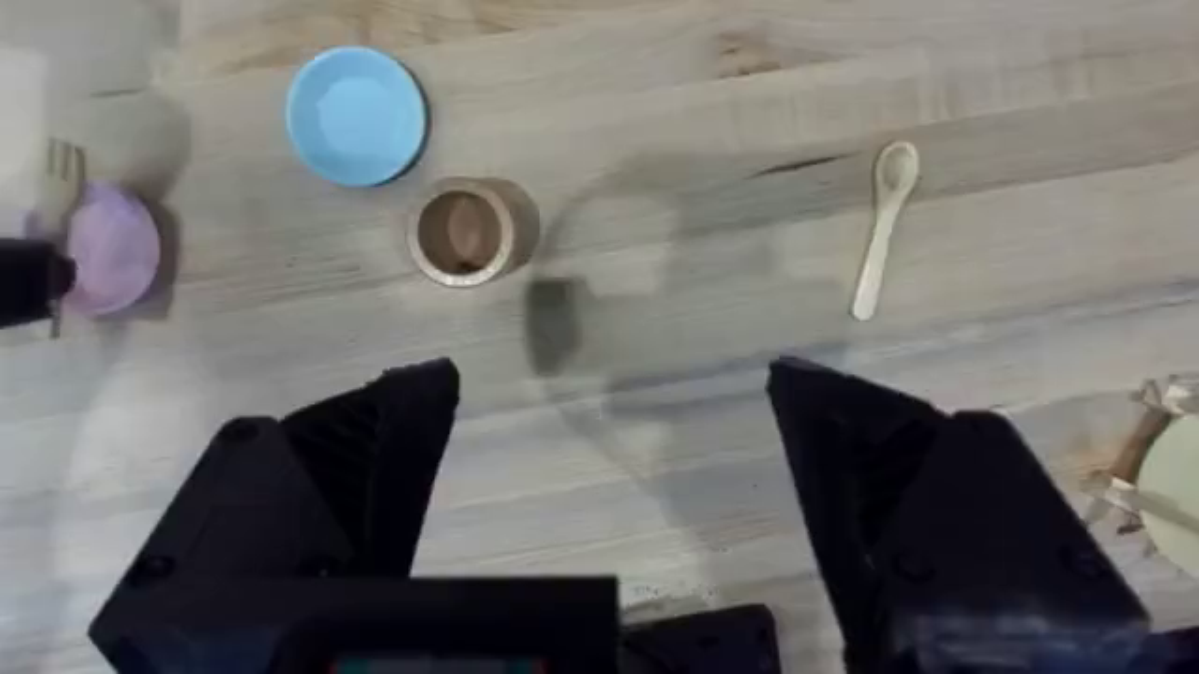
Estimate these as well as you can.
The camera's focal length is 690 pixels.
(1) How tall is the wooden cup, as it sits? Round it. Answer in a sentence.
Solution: Its top is 6 cm up.
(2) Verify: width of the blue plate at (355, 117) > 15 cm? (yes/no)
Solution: No
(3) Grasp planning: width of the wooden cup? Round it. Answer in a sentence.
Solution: It measures about 6 cm.
